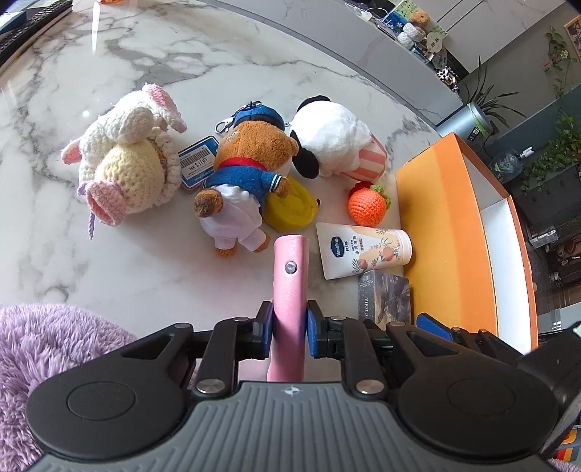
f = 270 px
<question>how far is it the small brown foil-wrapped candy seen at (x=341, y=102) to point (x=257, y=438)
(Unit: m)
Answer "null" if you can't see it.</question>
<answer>null</answer>
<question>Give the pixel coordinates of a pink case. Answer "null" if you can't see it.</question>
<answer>(x=288, y=286)</answer>
